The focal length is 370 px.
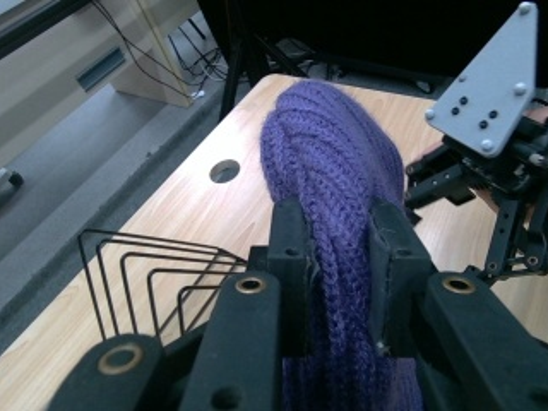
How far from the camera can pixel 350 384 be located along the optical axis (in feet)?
0.291

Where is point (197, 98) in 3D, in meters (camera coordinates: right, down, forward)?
(-0.376, -0.533, 1.871)

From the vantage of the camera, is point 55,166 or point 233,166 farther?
point 55,166

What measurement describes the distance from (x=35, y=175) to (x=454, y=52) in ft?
6.165

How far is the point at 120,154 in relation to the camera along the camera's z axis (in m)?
1.728

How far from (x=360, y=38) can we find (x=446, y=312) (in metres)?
1.641

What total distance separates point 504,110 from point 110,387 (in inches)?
8.98

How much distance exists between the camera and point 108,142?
180.9 centimetres

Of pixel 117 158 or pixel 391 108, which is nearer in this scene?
pixel 391 108

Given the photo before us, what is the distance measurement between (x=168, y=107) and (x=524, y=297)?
1801 mm

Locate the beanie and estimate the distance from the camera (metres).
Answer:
(333, 161), 0.109 metres

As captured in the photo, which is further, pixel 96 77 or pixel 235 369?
pixel 96 77

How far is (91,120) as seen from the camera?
1.969 meters

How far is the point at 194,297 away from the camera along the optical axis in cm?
46.1

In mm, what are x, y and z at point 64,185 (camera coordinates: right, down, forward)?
(-921, -87, 1679)

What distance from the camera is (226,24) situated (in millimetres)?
1494

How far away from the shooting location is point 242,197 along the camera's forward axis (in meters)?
0.545

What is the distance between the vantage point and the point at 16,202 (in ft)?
5.527
